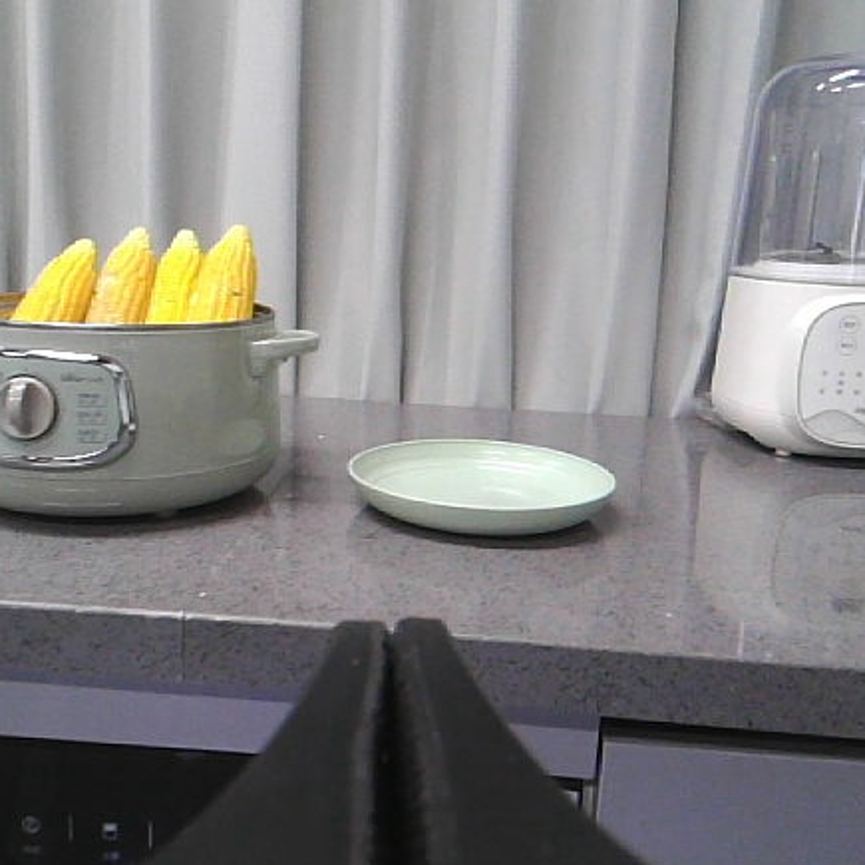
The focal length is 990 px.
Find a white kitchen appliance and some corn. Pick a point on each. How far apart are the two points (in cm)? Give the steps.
White kitchen appliance: pixel (848, 269), depth ≈ 90.2 cm
Corn: pixel (146, 279), depth ≈ 78.6 cm
Difference in the image plane ≈ 60.6 cm
Depth difference = 90.2 - 78.6 = 11.6 cm
Distance = sqrt(difference in the image plane^2 + depth difference^2) = sqrt(60.6^2 + 11.6^2) = 61.7 cm
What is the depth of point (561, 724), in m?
0.531
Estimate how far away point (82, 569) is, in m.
0.578
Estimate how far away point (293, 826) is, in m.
0.075
